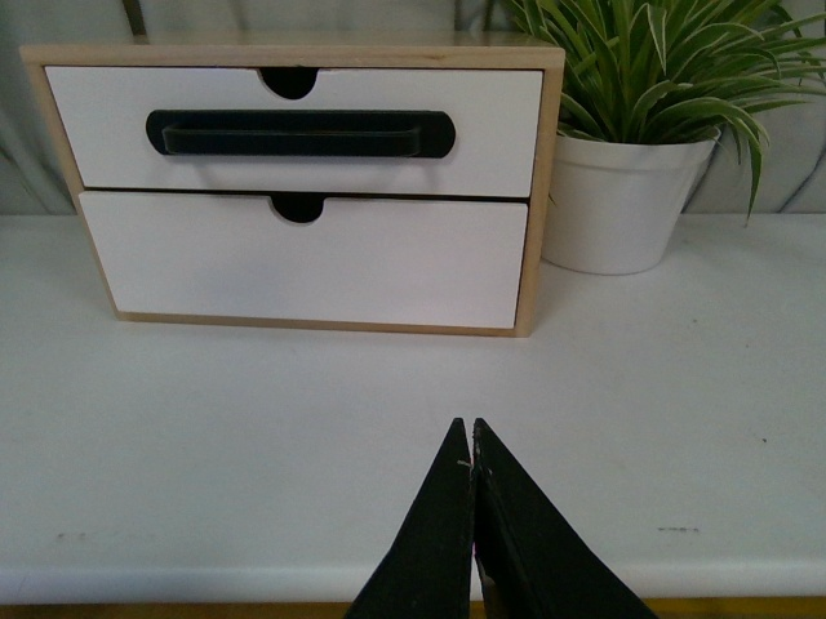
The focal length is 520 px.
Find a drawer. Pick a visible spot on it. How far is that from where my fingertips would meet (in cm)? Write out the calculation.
Where the fingertips would meet: pixel (453, 431), depth ≈ 10.0 cm
Drawer: pixel (492, 106), depth ≈ 32.2 cm
Forward = object depth − fingertip depth = 32.2 − 10.0 = 22.2 cm
Right of the fingertips ≈ 4.2 cm
Down from the fingertips ≈ -15.4 cm
Straight-line distance = √(forward² + right² + down²) = √(22.2² + 4.2² + (-15.4)²) = 27.3 cm
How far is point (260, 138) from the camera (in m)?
0.318
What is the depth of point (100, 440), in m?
0.325
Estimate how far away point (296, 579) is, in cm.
24.8
